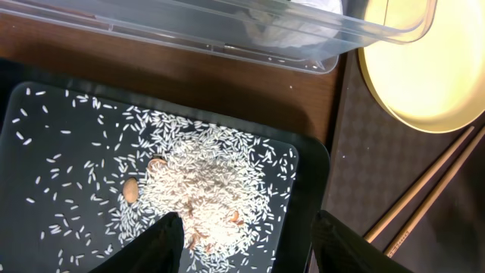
I need the approach-axis distance from the fingertips to the black tray located at (308, 185).
A. 12 cm
B. 5 cm
C. 18 cm
D. 8 cm
A
Give the lateral move that would center the gripper on the black tray located at (308, 185).
A. left: 6 cm
B. right: 6 cm
B
